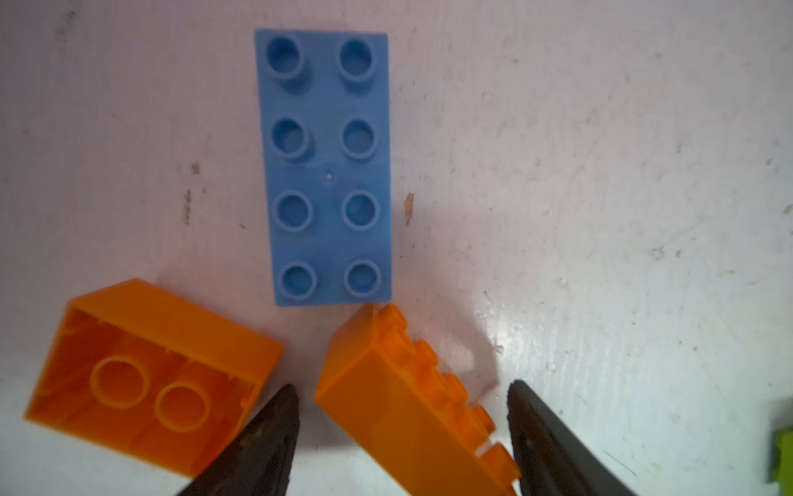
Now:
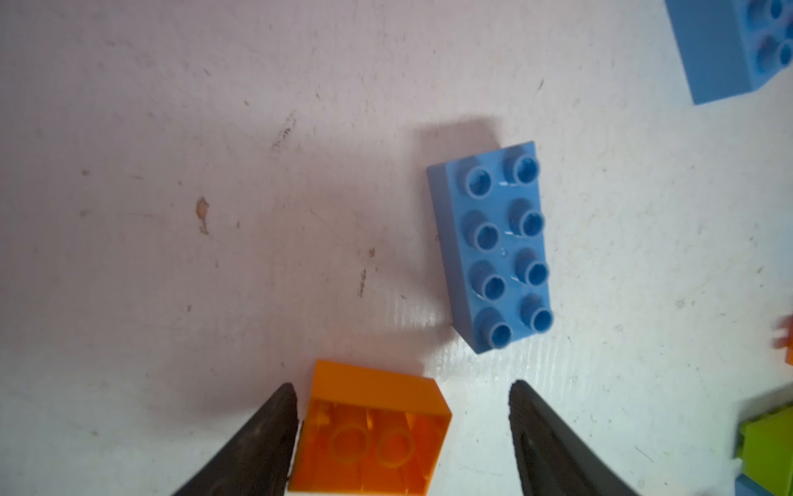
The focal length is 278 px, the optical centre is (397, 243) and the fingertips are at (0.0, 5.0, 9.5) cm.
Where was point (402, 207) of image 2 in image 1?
[230, 110]
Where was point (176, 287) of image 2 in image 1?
out of view
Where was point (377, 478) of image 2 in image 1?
[154, 440]
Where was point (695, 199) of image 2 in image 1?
[667, 102]
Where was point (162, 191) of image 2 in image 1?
out of view
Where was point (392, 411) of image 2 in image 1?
[179, 354]
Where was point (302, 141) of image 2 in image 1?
[91, 27]
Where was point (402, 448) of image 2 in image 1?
[194, 410]
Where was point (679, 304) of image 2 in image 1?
[655, 253]
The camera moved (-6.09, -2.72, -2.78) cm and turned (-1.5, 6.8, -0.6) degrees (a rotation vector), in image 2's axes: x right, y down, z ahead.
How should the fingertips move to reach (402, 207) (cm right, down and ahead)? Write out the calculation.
Match in image 1: (230, 110)
Lens distortion: small
Without the rotation = (230, 110) rotated by (1.5, -6.8, 0.6) degrees = (180, 87)
Shift in x = 180 - 402 = -222 px
Pixels from centre = 180 - 397 = -217 px
Depth = (focal length × move right - pixels from centre × move ahead) / shift = (278 × (-6.09) - (-217) × (-2.78)) / (-222) = (-1693.02 - 603.26) / (-222) = -2296.28 / (-222) = 10.3 cm
Right of the camera = (x - centre x) × depth / focal length = (402 - 397) × 10.3 / 278 = 0.2 cm
Down from the camera = (y - centre y) × depth / focal length = (207 - 243) × 10.3 / 278 = -1.3 cm
From the fingertips = (right, down, depth) - fingertips = (0.2, -1.3, 10.3) - (0.0, 5.0, 9.5) = (0.2, -6.3, 0.8) cm
Would the fingertips close on that exact spot? no
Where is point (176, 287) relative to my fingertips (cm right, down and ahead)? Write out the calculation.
Match in image 1: out of view, so can't triangulate
Depth ≈ 9.1 cm
Right of the camera = (x - centre x) × depth / focal length = (176 - 397) × 9.1 / 278 = -7.2 cm
Down from the camera = (y - centre y) × depth / focal length = (287 - 243) × 9.1 / 278 = 1.4 cm
From the fingertips = (right, down, depth) - fingertips = (-7.2, 1.4, 9.1) - (0.0, 5.0, 9.5) = (-7.2, -3.6, -0.4) cm
Would the fingertips close on that exact spot? no
